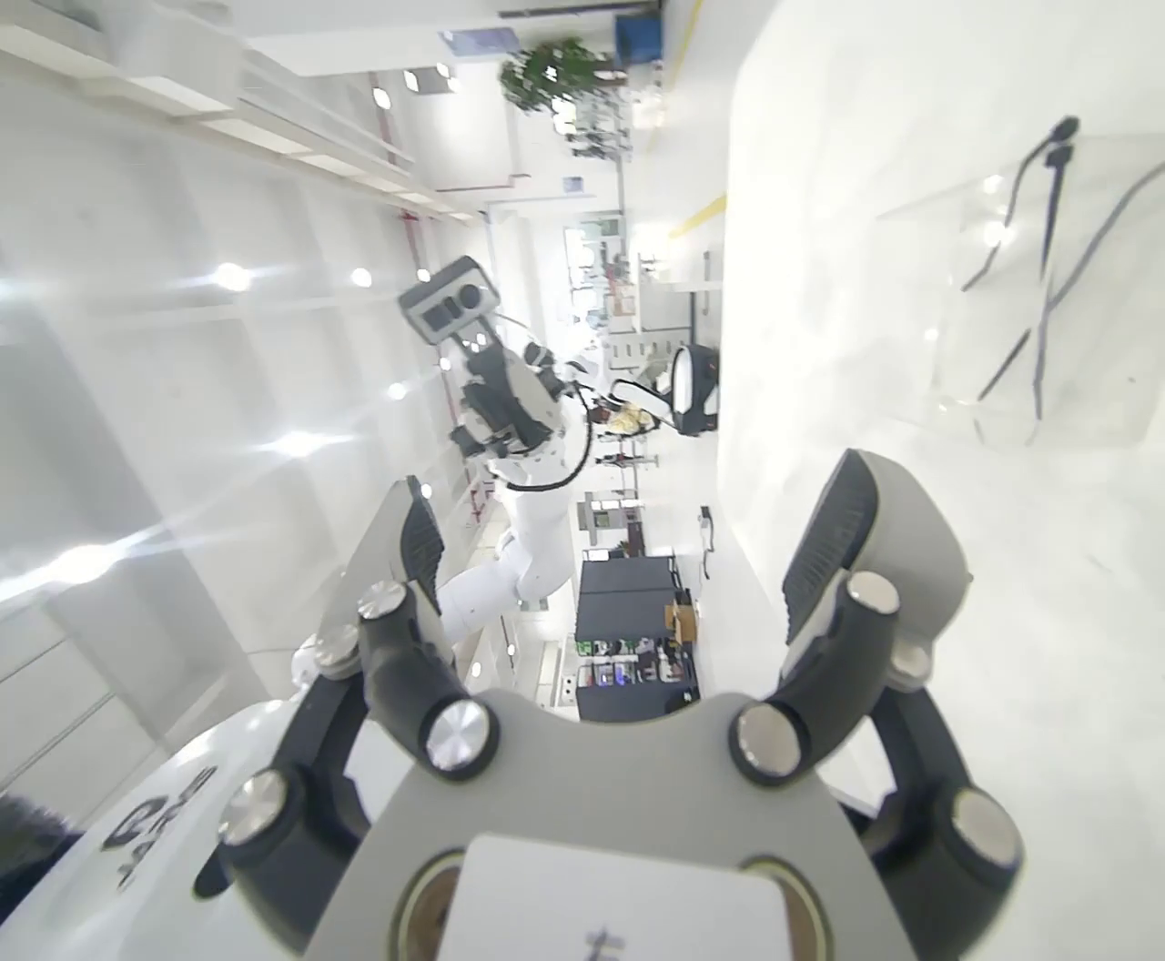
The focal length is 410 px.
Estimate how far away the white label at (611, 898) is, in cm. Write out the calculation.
Real size ~ 3.5 cm
Edges: (454, 898), (782, 898)
Size in the image = 782 - 454 = 328 px
Depth = focal length * real size / size in the image = 410 * 3.5 / 328 = 4.4 cm
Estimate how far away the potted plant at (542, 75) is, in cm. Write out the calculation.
Real size ~ 112.9 cm
Edges: (503, 88), (603, 57)
Size in the image = sqrt((603 - 503)**2 + (88 - 57)**2) = 105 px
Depth = focal length * real size / size in the image = 410 * 112.9 / 105 = 440.8 cm
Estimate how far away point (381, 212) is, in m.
5.754
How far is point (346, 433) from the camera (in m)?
4.995
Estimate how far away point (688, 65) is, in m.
3.274
